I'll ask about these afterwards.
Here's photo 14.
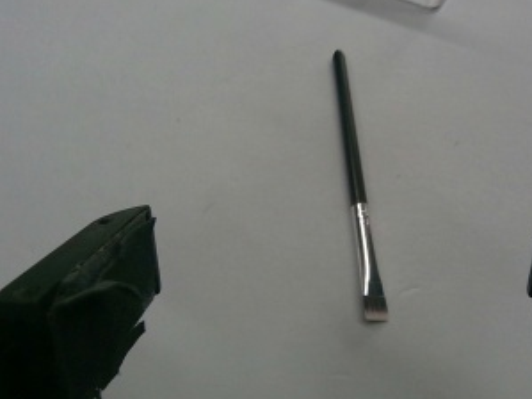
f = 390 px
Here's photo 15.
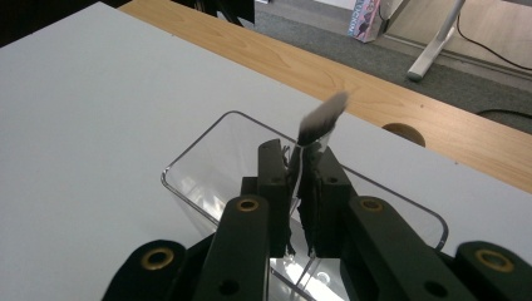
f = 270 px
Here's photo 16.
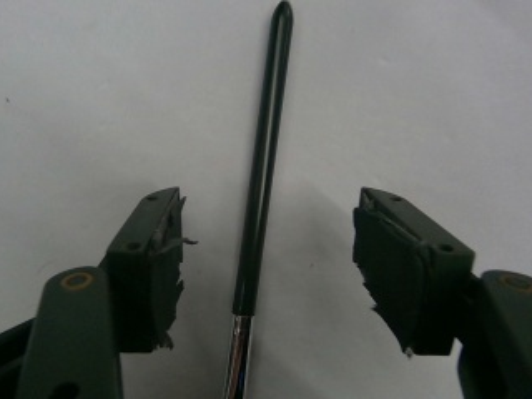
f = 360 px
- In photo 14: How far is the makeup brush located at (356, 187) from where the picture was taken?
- Around 17.6 centimetres
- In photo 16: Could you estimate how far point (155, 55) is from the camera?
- Around 11.7 centimetres
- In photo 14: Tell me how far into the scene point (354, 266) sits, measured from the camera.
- Around 15.9 centimetres
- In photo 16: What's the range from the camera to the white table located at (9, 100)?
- Around 11.3 centimetres
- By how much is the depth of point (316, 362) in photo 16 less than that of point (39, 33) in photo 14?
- 12.7 centimetres
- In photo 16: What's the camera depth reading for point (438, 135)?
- Around 12.8 centimetres
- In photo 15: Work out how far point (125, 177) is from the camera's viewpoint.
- Around 26.3 centimetres
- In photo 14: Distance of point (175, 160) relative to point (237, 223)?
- Around 4.7 centimetres
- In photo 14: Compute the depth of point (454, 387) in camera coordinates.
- Around 13.3 centimetres
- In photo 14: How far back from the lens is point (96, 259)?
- Around 7.3 centimetres
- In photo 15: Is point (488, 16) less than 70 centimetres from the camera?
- No
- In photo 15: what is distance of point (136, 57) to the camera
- Around 37.8 centimetres
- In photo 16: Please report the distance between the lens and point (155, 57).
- Around 11.7 centimetres
